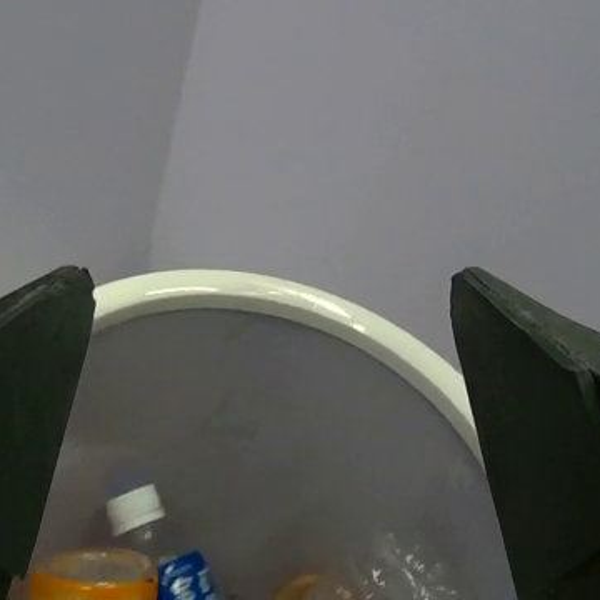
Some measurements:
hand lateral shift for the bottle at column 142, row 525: 8.1 cm to the left
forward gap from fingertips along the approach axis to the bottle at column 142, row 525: 1.0 cm
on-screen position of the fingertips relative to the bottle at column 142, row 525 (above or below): above
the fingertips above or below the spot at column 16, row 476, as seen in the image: above
